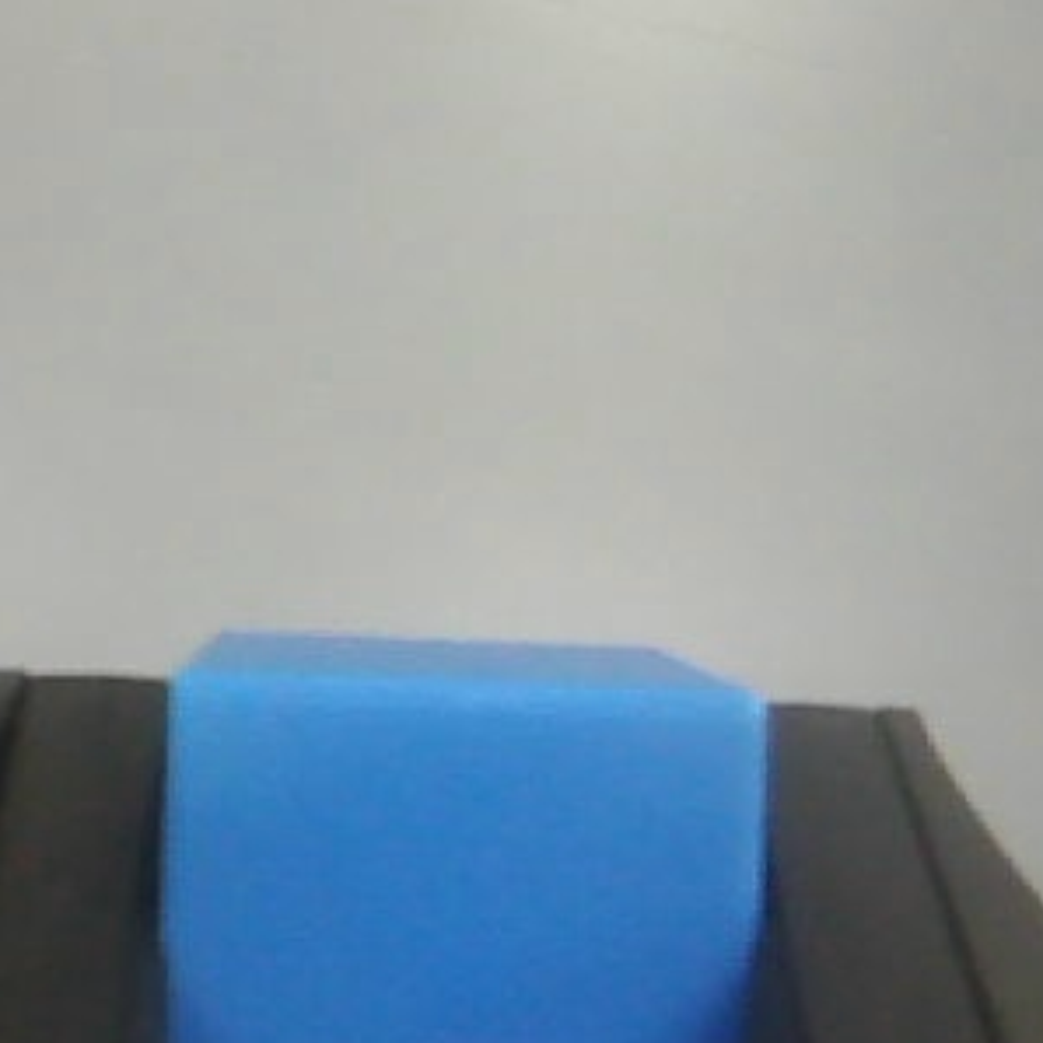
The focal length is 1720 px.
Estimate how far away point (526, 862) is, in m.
0.11
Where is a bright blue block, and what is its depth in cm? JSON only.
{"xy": [463, 869], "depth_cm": 10.7}
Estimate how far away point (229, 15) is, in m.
1.59
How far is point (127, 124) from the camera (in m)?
1.48
